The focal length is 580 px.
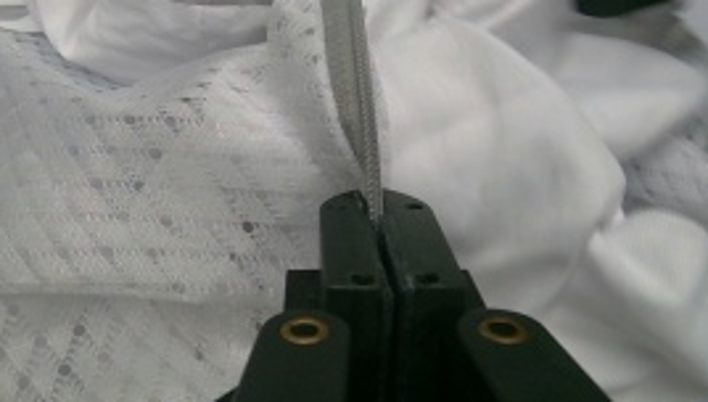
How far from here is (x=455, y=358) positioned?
7.0 cm

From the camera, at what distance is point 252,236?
0.362 feet

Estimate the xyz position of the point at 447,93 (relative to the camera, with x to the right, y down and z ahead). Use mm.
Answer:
(20, -23, 125)

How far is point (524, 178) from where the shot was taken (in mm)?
121

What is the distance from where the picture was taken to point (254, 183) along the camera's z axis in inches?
4.36

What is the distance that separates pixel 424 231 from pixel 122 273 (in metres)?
0.059

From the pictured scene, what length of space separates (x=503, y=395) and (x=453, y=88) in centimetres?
8.0

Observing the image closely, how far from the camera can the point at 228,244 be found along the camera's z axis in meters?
0.110

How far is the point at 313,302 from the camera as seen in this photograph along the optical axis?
82 mm

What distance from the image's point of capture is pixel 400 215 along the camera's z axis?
9.4cm

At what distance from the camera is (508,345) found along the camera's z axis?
0.068m

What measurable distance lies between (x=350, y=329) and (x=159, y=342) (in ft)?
0.175

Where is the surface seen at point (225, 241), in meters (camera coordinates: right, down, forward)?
(-0.025, 0.008, 0.110)
